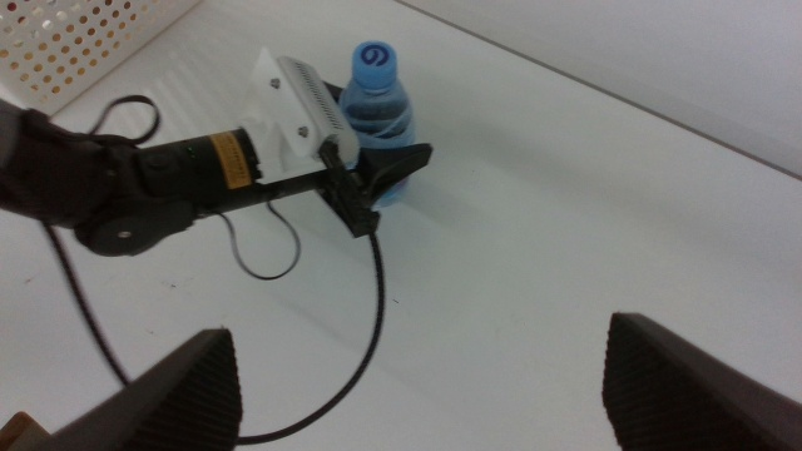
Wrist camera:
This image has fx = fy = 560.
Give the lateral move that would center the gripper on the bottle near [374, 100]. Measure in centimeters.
Left by 2.6cm.
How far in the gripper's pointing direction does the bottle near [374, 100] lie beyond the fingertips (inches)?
13.3in.
